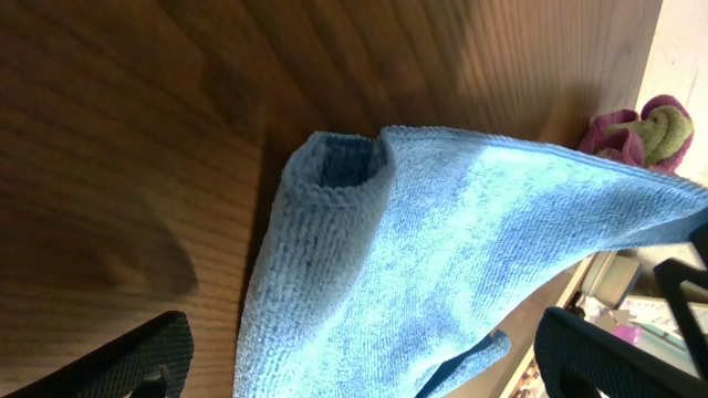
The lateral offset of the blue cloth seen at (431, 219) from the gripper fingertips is 3.6 centimetres to the right.
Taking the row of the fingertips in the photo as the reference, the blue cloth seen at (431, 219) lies above it.
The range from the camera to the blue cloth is 17.0 centimetres.
